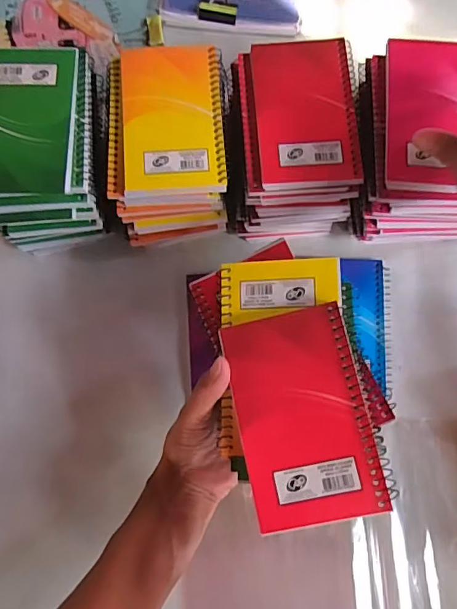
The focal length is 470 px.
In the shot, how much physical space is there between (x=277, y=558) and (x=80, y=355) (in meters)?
0.24

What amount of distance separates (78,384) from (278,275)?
0.718ft

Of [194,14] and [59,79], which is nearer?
[59,79]

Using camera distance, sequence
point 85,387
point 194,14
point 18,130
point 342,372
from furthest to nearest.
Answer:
1. point 194,14
2. point 85,387
3. point 18,130
4. point 342,372

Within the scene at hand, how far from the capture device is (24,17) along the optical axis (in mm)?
519

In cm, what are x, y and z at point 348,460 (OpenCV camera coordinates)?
(7.3, 9.5, 28.7)

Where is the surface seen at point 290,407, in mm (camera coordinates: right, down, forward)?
(39, 66, 300)

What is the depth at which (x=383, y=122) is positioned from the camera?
0.38m

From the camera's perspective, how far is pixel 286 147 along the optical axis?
0.38 metres

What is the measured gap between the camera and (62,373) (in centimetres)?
43.0

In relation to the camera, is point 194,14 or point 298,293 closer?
point 298,293

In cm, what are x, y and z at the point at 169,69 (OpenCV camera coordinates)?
(-5.0, -19.9, 39.9)

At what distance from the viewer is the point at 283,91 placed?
0.39 metres

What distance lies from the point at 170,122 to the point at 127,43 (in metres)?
0.19

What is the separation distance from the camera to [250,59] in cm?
40.8

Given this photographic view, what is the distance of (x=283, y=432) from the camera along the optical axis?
0.976 feet

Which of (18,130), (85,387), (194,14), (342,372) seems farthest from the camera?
(194,14)

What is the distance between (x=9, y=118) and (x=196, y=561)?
0.39 meters

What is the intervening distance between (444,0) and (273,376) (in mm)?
508

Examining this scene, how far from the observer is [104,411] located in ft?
1.40

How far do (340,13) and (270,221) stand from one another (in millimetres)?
291

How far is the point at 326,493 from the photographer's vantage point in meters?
0.28
